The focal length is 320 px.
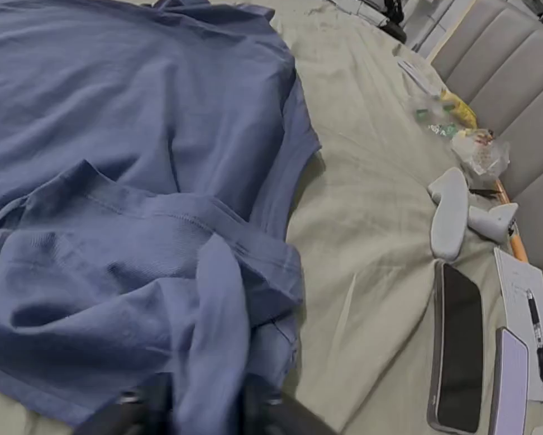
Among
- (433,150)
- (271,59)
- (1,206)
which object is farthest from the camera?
(433,150)

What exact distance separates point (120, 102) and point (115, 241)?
0.469 ft

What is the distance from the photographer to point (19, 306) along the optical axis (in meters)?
0.110

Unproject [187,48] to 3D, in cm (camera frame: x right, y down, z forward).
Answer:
(-8.9, -20.0, 33.0)

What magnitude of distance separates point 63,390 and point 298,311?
5.82 inches

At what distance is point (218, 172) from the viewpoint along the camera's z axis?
23.4 cm

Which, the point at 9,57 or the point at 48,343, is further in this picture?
the point at 9,57

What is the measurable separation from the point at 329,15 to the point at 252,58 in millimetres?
530

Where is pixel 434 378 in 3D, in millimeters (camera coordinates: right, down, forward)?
(146, 130, 229)

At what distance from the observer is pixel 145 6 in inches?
12.92

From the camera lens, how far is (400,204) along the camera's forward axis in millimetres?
333

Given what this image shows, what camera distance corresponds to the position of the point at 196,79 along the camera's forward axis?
0.980 feet

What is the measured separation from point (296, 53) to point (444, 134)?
0.991 ft

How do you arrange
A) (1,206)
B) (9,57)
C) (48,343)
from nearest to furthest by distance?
1. (48,343)
2. (1,206)
3. (9,57)

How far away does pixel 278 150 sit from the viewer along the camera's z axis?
28.0cm

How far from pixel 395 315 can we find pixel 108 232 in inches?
8.77

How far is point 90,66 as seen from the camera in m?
0.247

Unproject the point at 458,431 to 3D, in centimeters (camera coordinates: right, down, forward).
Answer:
(17.7, 17.9, 21.0)

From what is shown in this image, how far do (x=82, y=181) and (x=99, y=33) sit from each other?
0.761 feet

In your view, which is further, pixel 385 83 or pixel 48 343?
pixel 385 83

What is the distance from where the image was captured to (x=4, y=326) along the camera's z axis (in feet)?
0.331

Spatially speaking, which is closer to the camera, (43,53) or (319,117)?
(43,53)

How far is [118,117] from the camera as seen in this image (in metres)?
0.226
